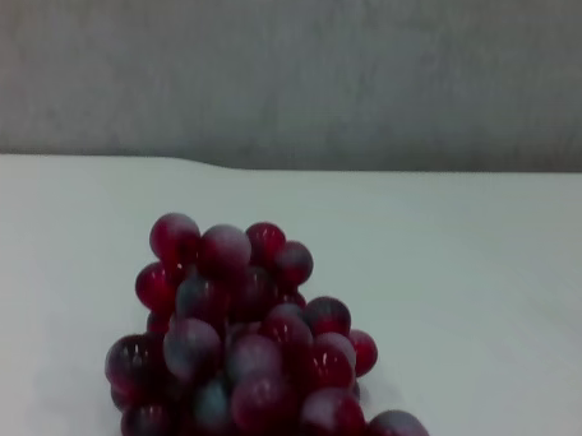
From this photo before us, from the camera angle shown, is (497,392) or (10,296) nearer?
(497,392)

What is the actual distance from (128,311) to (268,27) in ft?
0.817

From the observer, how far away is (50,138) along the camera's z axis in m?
0.526

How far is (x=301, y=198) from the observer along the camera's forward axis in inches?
19.40

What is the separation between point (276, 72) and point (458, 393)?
0.955 ft

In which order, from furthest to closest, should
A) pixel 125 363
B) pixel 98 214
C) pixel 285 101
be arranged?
pixel 285 101 > pixel 98 214 > pixel 125 363

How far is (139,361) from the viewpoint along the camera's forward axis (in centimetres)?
25.3

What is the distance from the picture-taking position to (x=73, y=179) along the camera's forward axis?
19.27 inches

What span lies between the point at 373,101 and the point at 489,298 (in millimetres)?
214

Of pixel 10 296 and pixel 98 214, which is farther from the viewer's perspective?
pixel 98 214

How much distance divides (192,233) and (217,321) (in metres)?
0.033

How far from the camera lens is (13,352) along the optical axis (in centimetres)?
30.8

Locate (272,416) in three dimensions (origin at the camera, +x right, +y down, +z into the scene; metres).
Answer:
(-0.005, 0.057, 0.221)

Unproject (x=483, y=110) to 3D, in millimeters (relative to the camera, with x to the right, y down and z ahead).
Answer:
(139, -78, 580)

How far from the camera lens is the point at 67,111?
0.519 meters

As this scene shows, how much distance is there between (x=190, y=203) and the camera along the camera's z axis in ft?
1.543

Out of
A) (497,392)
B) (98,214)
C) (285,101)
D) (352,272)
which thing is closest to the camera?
(497,392)

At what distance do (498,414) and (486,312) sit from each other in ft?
0.267

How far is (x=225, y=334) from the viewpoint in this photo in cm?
26.6

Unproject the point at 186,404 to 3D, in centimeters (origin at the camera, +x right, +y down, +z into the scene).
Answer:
(-3.4, 6.1, 25.0)

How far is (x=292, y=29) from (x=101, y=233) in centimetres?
20.0

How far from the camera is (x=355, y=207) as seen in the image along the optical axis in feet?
1.599

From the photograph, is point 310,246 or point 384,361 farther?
point 310,246
